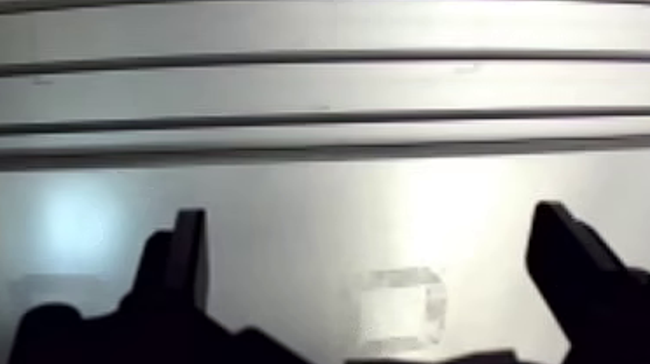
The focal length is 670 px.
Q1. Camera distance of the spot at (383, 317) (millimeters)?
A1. 605 millimeters.

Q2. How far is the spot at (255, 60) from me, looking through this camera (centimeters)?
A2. 49.5 centimeters.

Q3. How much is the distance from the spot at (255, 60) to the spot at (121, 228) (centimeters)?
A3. 17.6 centimeters.

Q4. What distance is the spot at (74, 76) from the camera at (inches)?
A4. 18.8 inches.

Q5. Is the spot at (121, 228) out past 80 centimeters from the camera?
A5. No.

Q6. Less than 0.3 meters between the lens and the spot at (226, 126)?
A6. No.

